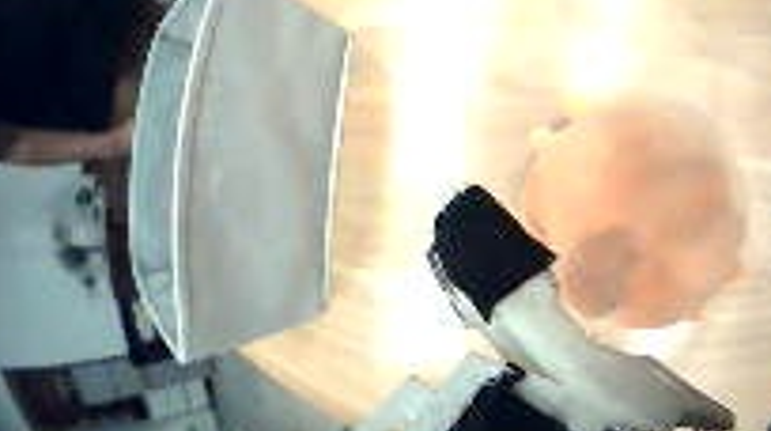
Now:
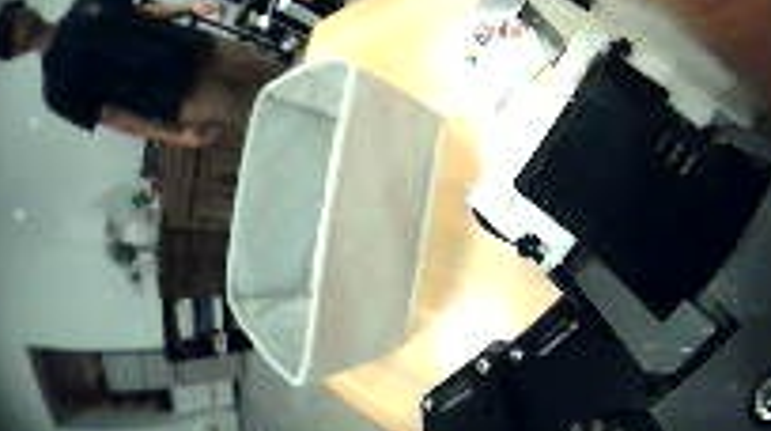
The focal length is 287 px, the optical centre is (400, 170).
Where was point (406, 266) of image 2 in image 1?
[312, 210]
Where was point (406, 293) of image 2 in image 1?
[317, 245]
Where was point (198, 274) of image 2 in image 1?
hidden
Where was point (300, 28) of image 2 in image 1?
hidden
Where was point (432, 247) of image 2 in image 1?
[345, 187]
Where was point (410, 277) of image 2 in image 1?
[320, 225]
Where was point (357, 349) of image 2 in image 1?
[255, 316]
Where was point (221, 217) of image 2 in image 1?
hidden
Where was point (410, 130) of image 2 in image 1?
[302, 40]
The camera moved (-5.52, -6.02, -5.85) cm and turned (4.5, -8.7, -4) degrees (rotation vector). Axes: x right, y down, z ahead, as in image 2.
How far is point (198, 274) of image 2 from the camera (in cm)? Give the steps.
In image 1: hidden, so can't triangulate
Depth ~ 191.9 cm
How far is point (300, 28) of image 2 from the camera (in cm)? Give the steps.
In image 1: hidden, so can't triangulate
Depth ~ 223.1 cm
